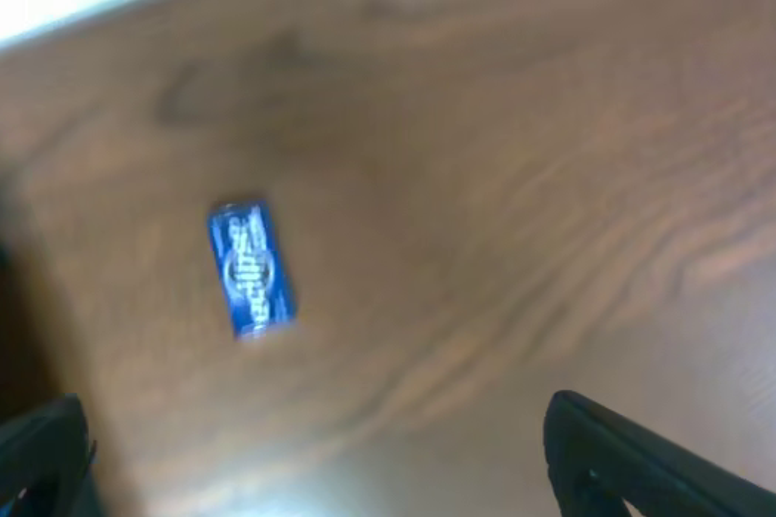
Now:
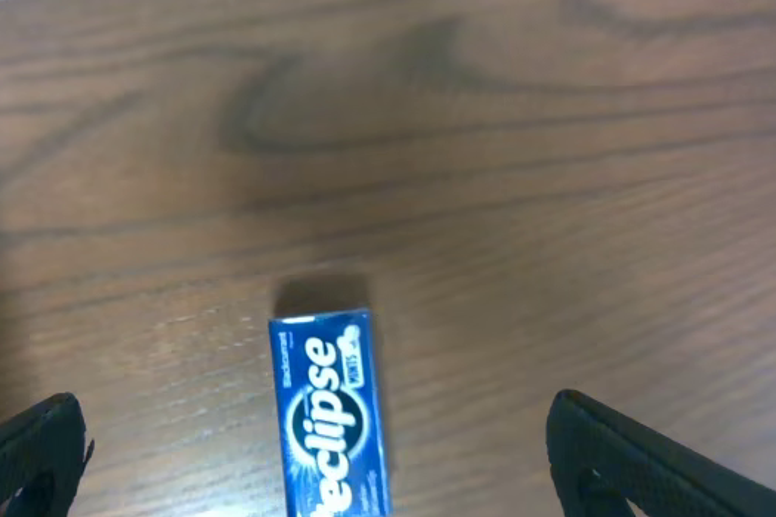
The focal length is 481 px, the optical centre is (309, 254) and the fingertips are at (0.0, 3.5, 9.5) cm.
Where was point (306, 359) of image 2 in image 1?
[230, 238]
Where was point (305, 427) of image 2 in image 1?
[235, 277]
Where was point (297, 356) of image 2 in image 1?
[225, 237]
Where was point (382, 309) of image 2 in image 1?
[276, 206]
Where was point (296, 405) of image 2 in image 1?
[228, 265]
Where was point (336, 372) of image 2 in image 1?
[249, 243]
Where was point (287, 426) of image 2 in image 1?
[225, 279]
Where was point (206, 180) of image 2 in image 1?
[154, 147]
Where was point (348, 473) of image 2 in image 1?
[265, 300]
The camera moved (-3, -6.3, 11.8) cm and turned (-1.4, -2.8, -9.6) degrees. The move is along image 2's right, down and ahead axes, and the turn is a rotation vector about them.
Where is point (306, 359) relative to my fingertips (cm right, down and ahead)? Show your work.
Same point in image 1: (230, 238)
Lens distortion: small
Without the rotation = (230, 238) rotated by (1.4, 2.8, 9.6) degrees = (258, 215)
Disparity in y = 215 − 359 = -144 px
Pixels from centre = 215 − 254 = -39 px
Depth = (focal length × move down − pixels from centre × move ahead) ÷ disparity = (481 × (-6.3) − (-39) × 11.8) ÷ (-144) = (-3030.3 − (-460.2)) ÷ (-144) = -2570.1 ÷ (-144) = 17.8 cm
Right of the camera = (x − centre x) × depth ÷ focal length = (306 − 309) × 17.8 ÷ 481 = -0.1 cm
Down from the camera = (y − centre y) × depth ÷ focal length = (359 − 254) × 17.8 ÷ 481 = 3.9 cm
Offset = (right, down, depth) − fingertips = (-0.1, 3.9, 17.8) − (0.0, 3.5, 9.5) = (-0.1, 0.4, 8.3) cm
Is that point where the fingertips would close? no
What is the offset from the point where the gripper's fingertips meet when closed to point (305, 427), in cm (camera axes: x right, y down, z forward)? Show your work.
Same point in image 1: (235, 277)
Lens distortion: small
Without the rotation = (235, 277) rotated by (1.4, 2.8, 9.6) degrees = (257, 255)
Disparity in y = 255 − 427 = -172 px
Pixels from centre = 255 − 254 = 1 px
Depth = (focal length × move down − pixels from centre × move ahead) ÷ disparity = (481 × (-6.3) − 1 × 11.8) ÷ (-172) = (-3030.3 − 11.8) ÷ (-172) = -3042.1 ÷ (-172) = 17.7 cm
Right of the camera = (x − centre x) × depth ÷ focal length = (305 − 309) × 17.7 ÷ 481 = -0.1 cm
Down from the camera = (y − centre y) × depth ÷ focal length = (427 − 254) × 17.7 ÷ 481 = 6.4 cm
Offset = (right, down, depth) − fingertips = (-0.1, 6.4, 17.7) − (0.0, 3.5, 9.5) = (-0.1, 2.9, 8.2) cm
Is that point where the fingertips would close? no
